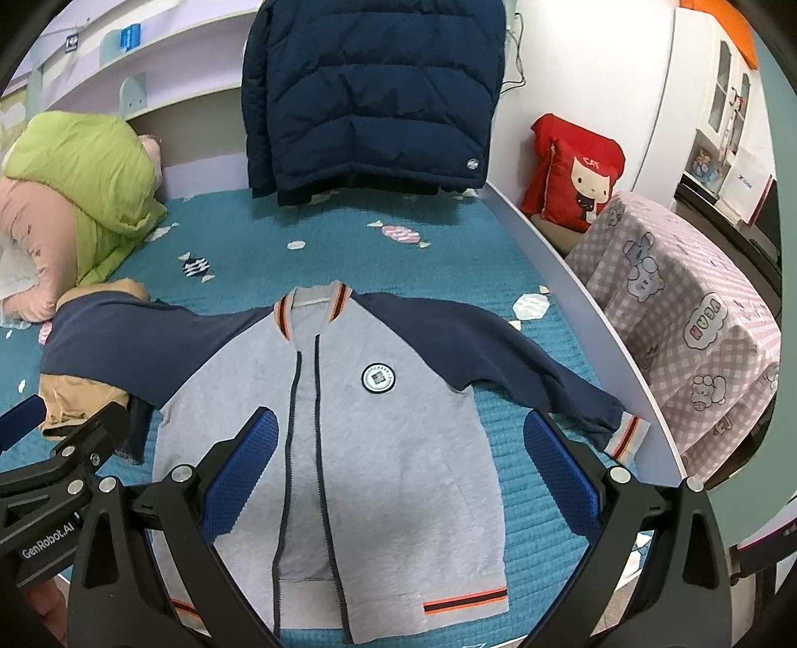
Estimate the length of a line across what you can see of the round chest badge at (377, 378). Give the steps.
Actual span: about 4.9 cm
Edges: (361, 378), (395, 378)
Apparent span = 395 - 361 = 34 px
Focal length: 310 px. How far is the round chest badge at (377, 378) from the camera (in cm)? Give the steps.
Depth = focal length * actual span / apparent span = 310 * 4.9 / 34 = 44.7 cm
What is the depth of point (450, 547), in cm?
28.2
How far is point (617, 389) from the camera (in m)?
0.421
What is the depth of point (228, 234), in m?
0.698
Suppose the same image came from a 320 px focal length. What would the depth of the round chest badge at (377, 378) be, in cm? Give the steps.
Depth = focal length * actual span / apparent span = 320 * 4.9 / 34 = 46.1 cm
